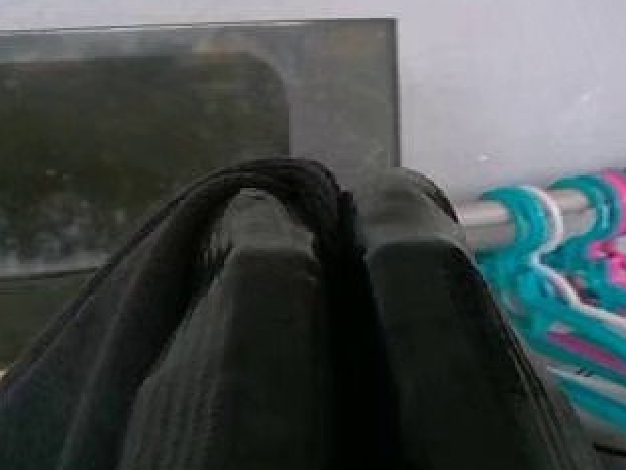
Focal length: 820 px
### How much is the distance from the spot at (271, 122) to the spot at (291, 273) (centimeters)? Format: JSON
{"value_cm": 39.4}

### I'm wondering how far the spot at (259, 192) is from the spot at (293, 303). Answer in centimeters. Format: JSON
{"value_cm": 3.2}

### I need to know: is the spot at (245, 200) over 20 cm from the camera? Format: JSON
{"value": false}

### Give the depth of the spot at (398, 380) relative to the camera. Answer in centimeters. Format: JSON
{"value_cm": 6.5}

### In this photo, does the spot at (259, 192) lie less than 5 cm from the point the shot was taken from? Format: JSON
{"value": false}

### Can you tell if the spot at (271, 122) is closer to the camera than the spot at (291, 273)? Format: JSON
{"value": false}

